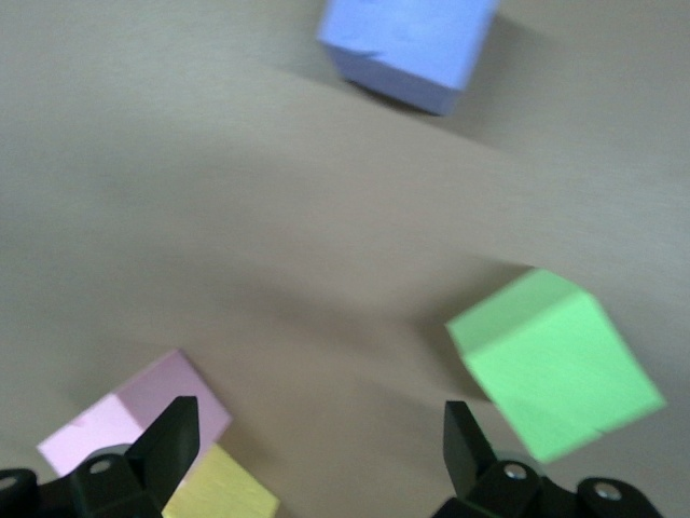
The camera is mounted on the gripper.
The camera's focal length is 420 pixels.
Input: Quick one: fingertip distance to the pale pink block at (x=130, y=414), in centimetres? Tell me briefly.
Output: About 11.2 cm.
